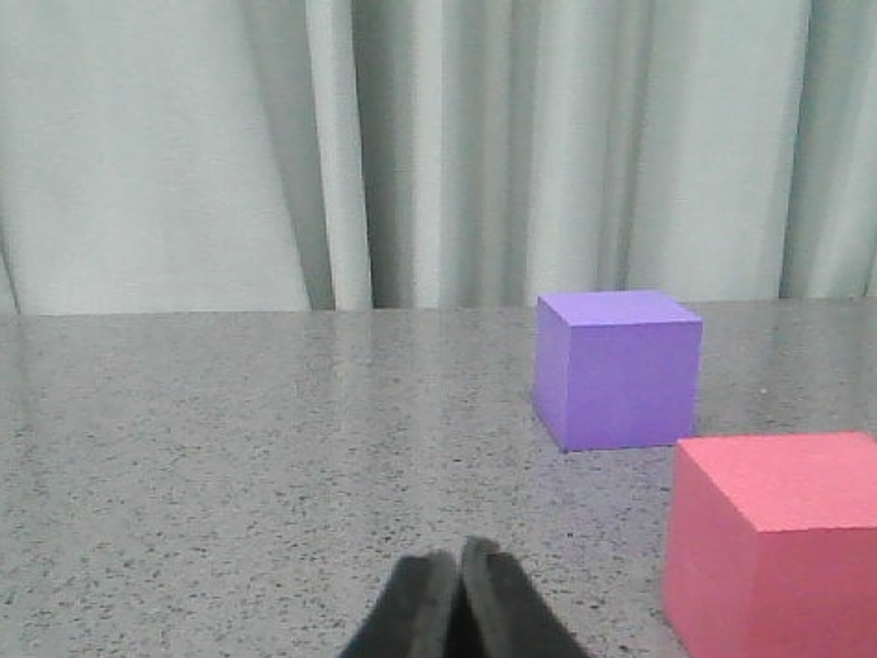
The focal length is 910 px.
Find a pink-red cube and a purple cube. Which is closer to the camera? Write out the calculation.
Pink-red cube: pixel (813, 575), depth ≈ 23.2 cm
Purple cube: pixel (618, 367), depth ≈ 40.6 cm
Compare the depths: 23.2 < 40.6
Closer: pink-red cube
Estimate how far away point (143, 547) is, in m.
0.334
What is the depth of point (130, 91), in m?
0.578
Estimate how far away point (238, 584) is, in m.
0.311
